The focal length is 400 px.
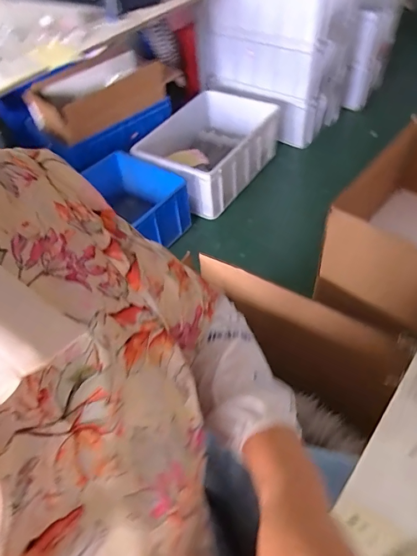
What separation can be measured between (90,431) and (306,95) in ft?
6.340

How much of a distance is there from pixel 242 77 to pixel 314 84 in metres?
0.346

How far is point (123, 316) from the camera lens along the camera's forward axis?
0.264m

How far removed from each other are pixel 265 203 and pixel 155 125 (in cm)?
69.3

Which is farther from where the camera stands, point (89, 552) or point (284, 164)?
point (284, 164)

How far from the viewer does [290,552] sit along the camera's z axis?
0.701 feet

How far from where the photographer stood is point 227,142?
1.915 metres

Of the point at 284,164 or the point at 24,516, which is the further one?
the point at 284,164

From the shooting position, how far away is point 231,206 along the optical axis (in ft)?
5.819

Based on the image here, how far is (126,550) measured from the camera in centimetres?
21.3

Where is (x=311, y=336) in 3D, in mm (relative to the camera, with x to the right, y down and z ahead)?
(222, 126, 860)

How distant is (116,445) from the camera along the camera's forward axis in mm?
224

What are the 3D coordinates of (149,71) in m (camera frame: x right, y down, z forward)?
(-0.281, -0.987, 1.892)

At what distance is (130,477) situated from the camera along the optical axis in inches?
8.82

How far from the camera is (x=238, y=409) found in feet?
0.996

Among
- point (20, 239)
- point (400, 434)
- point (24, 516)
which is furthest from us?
point (400, 434)

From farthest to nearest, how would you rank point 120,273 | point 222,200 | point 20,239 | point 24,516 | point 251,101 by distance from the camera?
point 251,101 → point 222,200 → point 120,273 → point 20,239 → point 24,516

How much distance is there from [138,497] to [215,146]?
190.0 cm

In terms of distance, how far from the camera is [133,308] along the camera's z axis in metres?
0.272

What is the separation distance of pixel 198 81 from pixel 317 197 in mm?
906

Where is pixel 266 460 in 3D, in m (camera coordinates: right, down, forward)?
(0.040, 0.124, 0.270)

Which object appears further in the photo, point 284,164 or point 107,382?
point 284,164

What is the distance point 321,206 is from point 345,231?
35.57 inches
